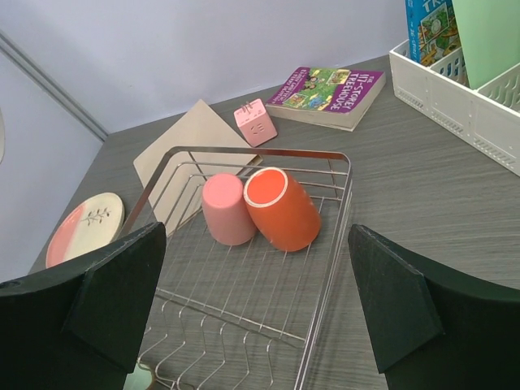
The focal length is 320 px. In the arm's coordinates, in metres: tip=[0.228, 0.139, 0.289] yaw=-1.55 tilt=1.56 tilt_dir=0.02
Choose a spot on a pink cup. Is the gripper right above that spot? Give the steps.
Pink cup: pixel (231, 227)
Spot straight below the gripper: (368, 358)
Offset right in the image: about -0.136 m
Offset up in the image: about 0.160 m
Image right, in the arm's axes = (cos(yaw), sin(yaw)) = (cos(-1.55), sin(-1.55)) = (0.021, -1.000)
Image up, in the arm's axes = (-sin(yaw), cos(yaw)) = (1.000, 0.021)
Move = offset right * image right + offset up * image up = -0.136 * (0.021, -1.000) + 0.160 * (1.000, 0.021) = (0.157, 0.139) m
New position = tip + move = (0.228, 0.139) + (0.157, 0.139) = (0.385, 0.278) m
Distance to move = sqrt(0.157^2 + 0.139^2) = 0.210 m
Lined up (within 0.02 m)? 0.210 >= 0.02, so no
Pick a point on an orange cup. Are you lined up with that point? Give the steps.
Orange cup: pixel (284, 213)
Spot straight below the gripper: (368, 358)
Offset right in the image: about -0.049 m
Offset up in the image: about 0.140 m
Image right, in the arm's axes = (cos(yaw), sin(yaw)) = (cos(-1.55), sin(-1.55)) = (0.021, -1.000)
Image up, in the arm's axes = (-sin(yaw), cos(yaw)) = (1.000, 0.021)
Move = offset right * image right + offset up * image up = -0.049 * (0.021, -1.000) + 0.140 * (1.000, 0.021) = (0.139, 0.052) m
New position = tip + move = (0.228, 0.139) + (0.139, 0.052) = (0.367, 0.191) m
Distance to move = sqrt(0.139^2 + 0.052^2) = 0.148 m
Lined up (within 0.02 m)? 0.148 >= 0.02, so no
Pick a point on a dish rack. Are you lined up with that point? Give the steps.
Dish rack: pixel (236, 320)
Spot straight below the gripper: (368, 358)
Offset right in the image: about -0.167 m
Offset up in the image: about 0.062 m
Image right, in the arm's axes = (cos(yaw), sin(yaw)) = (cos(-1.55), sin(-1.55)) = (0.021, -1.000)
Image up, in the arm's axes = (-sin(yaw), cos(yaw)) = (1.000, 0.021)
Move = offset right * image right + offset up * image up = -0.167 * (0.021, -1.000) + 0.062 * (1.000, 0.021) = (0.058, 0.168) m
New position = tip + move = (0.228, 0.139) + (0.058, 0.168) = (0.286, 0.307) m
Distance to move = sqrt(0.058^2 + 0.168^2) = 0.178 m
Lined up (within 0.02 m)? 0.178 >= 0.02, so no
